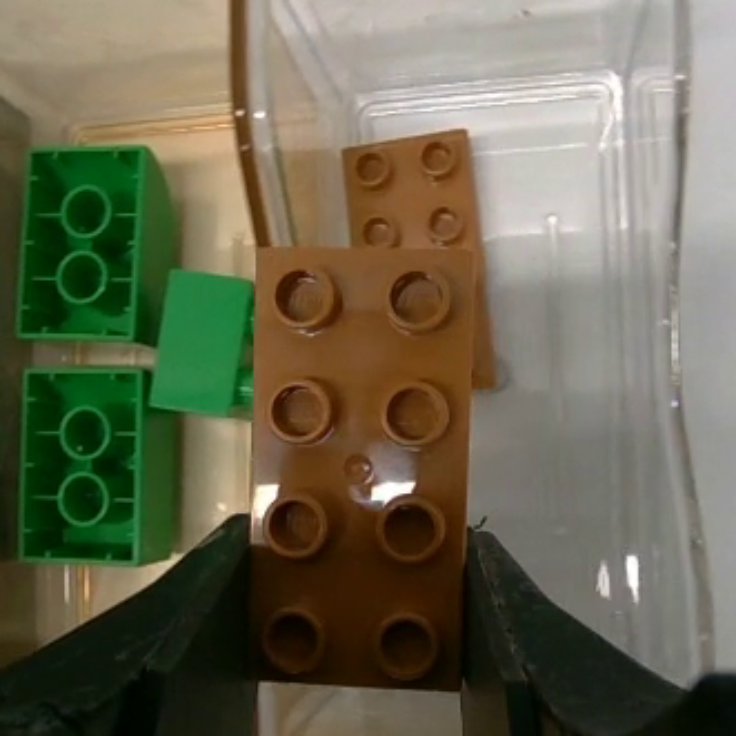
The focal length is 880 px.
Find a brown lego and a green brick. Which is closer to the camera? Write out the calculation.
Brown lego: pixel (363, 330), depth ≈ 13.2 cm
Green brick: pixel (96, 452), depth ≈ 20.9 cm
Compare the depths: 13.2 < 20.9
Closer to the camera: brown lego
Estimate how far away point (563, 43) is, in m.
0.211
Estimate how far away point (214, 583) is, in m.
0.113
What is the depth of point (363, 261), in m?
0.131
